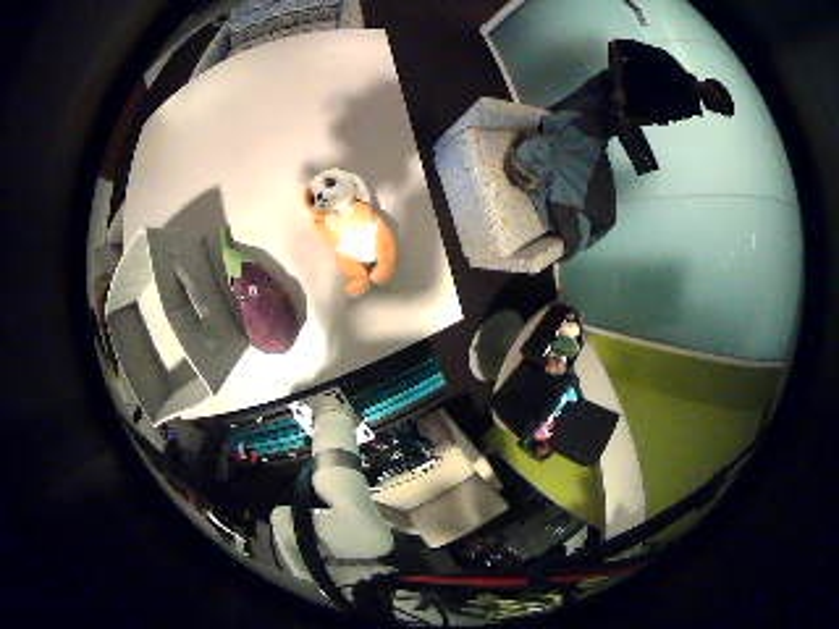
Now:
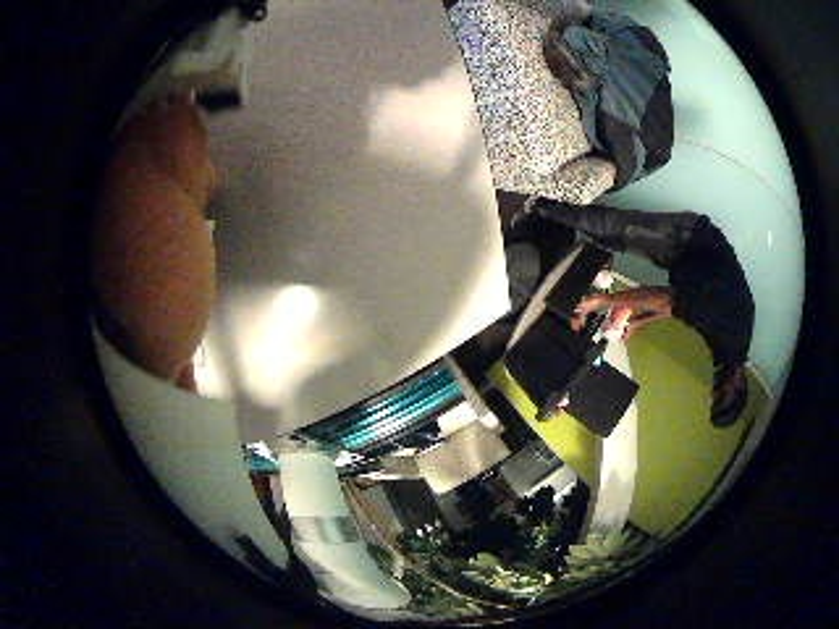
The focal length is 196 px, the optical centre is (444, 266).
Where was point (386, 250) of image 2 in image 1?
[416, 285]
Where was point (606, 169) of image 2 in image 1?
[557, 244]
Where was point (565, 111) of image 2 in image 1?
[522, 207]
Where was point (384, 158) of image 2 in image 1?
[418, 261]
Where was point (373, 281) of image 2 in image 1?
[412, 294]
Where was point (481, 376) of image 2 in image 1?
[479, 439]
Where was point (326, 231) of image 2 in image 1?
[402, 278]
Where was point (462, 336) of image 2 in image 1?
[441, 326]
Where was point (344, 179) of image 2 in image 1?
[408, 265]
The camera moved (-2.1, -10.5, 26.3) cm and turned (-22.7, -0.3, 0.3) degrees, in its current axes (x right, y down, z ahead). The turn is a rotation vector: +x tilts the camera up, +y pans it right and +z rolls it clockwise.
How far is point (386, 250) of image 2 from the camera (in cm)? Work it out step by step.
In image 1: (416, 285)
Lens distortion: small
Corrected for the turn = (416, 285) rotated by (22.7, 0.3, -0.3) degrees = (416, 206)
Disparity in y = 206 − 250 = -44 px
Pixels from centre = 206 − 266 = -60 px
Depth = (focal length × move down − pixels from centre × move ahead) ÷ disparity = (196 × (-10.5) − (-60) × 26.3) ÷ (-44) = (-2058 − (-1578)) ÷ (-44) = -480 ÷ (-44) = 10.9 cm
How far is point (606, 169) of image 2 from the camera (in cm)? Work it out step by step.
In image 1: (557, 244)
Lens distortion: too large to triangulate
Depth ≈ 50.8 cm
